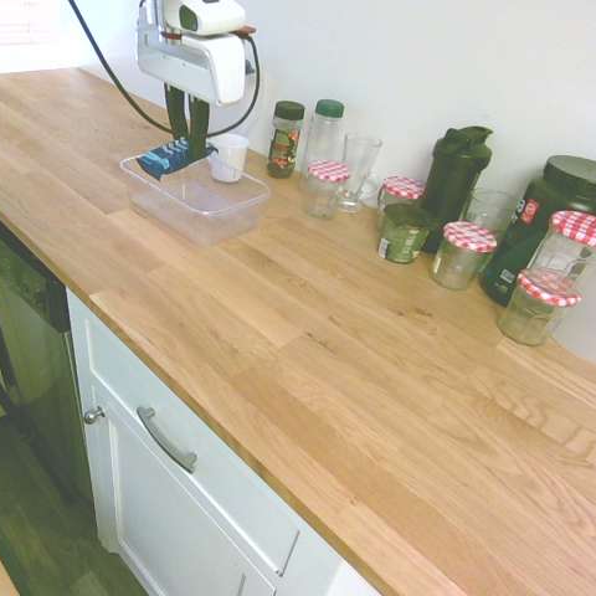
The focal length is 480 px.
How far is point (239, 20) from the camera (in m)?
0.545
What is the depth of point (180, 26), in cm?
55.0
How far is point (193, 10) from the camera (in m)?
0.531
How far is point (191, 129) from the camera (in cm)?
65.9
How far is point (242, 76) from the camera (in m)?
0.574
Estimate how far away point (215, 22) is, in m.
0.529
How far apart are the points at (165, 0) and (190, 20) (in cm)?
4.2
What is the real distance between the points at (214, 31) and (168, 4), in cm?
6.5
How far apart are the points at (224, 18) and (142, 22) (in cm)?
15.9
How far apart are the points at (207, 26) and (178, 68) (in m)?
0.099
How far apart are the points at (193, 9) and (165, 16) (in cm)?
4.1
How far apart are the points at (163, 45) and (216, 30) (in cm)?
12.0
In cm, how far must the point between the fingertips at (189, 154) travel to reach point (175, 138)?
3.0
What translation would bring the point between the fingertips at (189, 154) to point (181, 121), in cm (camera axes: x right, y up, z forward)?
-0.9, 4.1, -2.2
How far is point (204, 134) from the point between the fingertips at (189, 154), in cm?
4.8
